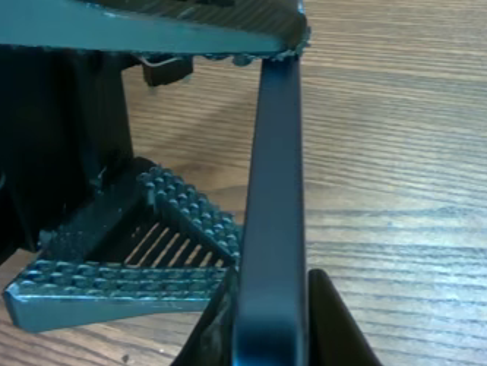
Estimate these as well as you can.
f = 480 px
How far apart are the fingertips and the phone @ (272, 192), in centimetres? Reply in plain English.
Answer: roughly 3.4 cm
